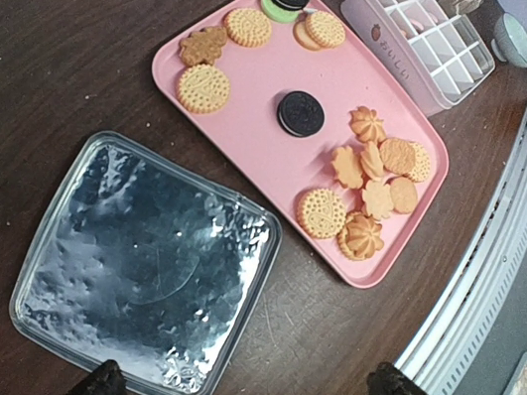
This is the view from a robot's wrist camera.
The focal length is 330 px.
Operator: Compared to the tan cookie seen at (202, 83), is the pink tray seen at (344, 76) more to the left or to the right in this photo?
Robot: Right.
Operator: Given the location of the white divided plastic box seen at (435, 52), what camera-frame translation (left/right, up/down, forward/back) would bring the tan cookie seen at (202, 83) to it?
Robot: 27.9 centimetres right, 8.9 centimetres up and 6.4 centimetres forward.
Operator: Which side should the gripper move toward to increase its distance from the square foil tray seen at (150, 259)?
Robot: Right.
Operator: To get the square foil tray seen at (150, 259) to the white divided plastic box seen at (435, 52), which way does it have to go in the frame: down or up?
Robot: Up.
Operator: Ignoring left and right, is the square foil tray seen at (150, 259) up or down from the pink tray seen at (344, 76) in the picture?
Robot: Down.
